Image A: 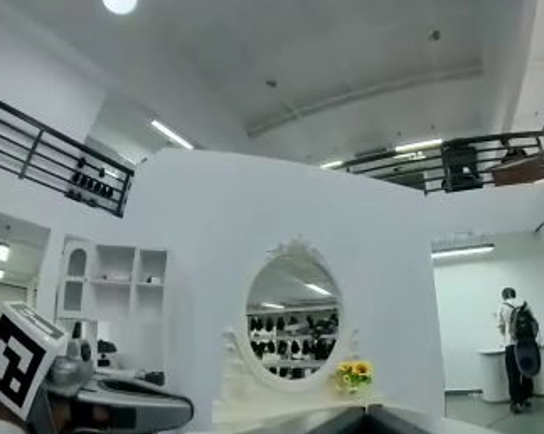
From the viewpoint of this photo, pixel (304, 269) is 1.19 m away.
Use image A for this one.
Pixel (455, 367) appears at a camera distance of 2.63 m.
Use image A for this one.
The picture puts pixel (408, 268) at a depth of 1.29 m.
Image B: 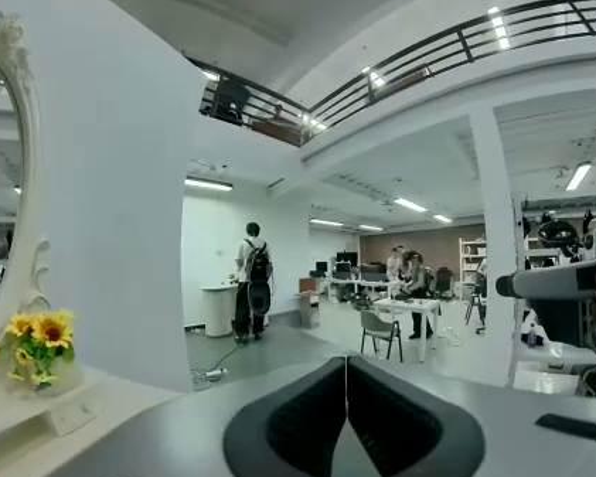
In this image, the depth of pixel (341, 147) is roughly 2.56 m.
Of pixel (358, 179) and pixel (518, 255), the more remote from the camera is pixel (358, 179).
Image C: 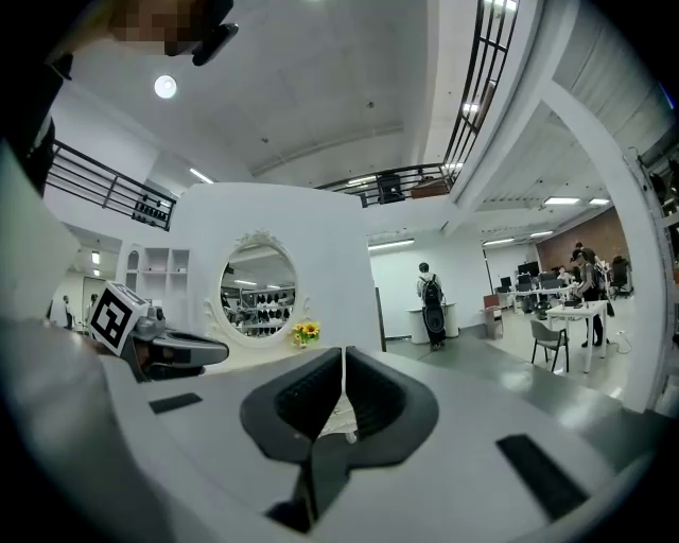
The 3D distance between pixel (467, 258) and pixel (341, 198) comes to 3.76 m.
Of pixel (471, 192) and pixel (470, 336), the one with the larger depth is pixel (470, 336).
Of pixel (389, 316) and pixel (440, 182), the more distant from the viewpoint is pixel (389, 316).
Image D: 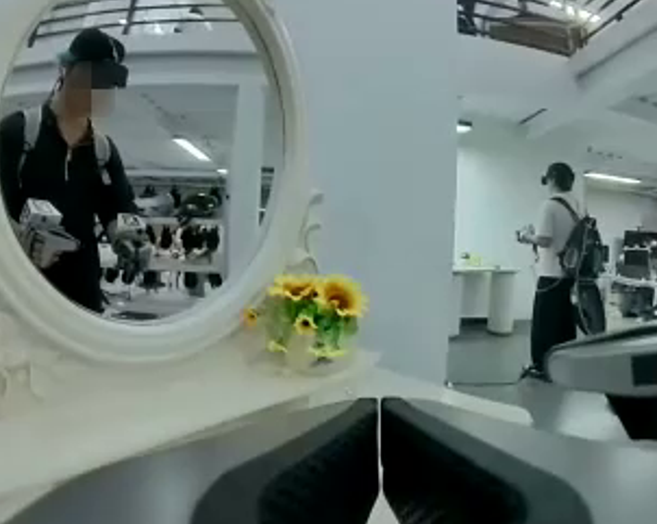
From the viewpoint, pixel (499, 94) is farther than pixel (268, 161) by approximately 1.89 m.
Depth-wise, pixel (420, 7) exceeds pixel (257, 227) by 0.27 m.
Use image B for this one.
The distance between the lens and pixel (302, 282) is 4.52 m.
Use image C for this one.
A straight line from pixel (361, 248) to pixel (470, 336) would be 3.33 m long.
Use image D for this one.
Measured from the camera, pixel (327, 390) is 0.54 m away.
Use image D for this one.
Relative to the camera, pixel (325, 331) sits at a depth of 0.50 m.
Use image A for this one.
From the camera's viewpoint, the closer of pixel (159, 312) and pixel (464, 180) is pixel (159, 312).
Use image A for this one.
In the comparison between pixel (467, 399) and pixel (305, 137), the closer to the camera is pixel (467, 399).
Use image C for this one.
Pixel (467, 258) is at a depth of 3.45 m.
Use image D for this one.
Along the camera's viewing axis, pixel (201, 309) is 0.51 m out.
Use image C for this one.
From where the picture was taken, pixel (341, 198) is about 1.40 m away.
